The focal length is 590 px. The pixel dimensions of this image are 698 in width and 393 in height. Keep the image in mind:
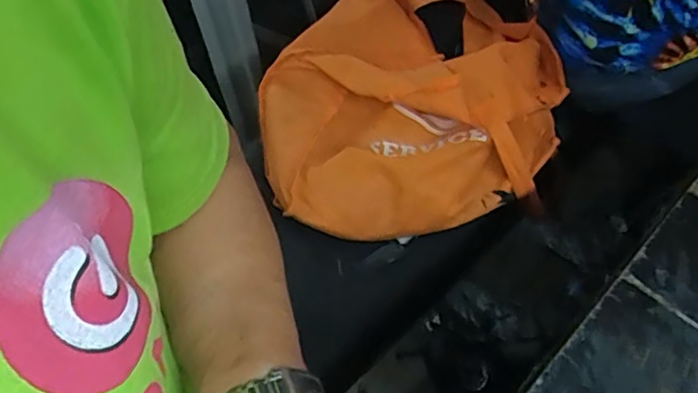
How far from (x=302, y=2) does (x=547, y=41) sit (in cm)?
80.2

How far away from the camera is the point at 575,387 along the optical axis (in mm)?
299

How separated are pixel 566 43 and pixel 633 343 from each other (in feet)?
1.296

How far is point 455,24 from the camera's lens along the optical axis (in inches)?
26.78

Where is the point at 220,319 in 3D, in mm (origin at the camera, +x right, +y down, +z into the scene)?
(-62, 59, 292)

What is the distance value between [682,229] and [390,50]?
0.412 meters

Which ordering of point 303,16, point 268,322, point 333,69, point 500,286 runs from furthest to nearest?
point 303,16 → point 500,286 → point 333,69 → point 268,322

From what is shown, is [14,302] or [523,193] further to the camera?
[523,193]

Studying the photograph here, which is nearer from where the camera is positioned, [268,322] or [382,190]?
[268,322]

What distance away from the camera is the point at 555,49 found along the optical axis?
64.1 centimetres

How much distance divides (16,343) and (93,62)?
85 mm

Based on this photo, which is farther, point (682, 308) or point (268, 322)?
point (682, 308)

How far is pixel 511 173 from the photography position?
1.921 ft

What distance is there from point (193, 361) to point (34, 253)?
12.0 centimetres

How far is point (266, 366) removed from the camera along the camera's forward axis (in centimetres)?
26.5

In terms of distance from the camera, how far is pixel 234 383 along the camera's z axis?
259 mm

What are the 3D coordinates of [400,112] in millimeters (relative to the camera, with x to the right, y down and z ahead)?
(55, -88, 609)

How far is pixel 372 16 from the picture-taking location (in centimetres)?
70.4

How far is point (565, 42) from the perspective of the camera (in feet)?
2.011

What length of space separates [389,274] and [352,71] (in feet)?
0.721

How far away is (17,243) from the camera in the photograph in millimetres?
169

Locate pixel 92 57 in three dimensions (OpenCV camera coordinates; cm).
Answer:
(-8.0, -4.4, 18.8)

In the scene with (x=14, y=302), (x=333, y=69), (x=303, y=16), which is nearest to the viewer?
(x=14, y=302)
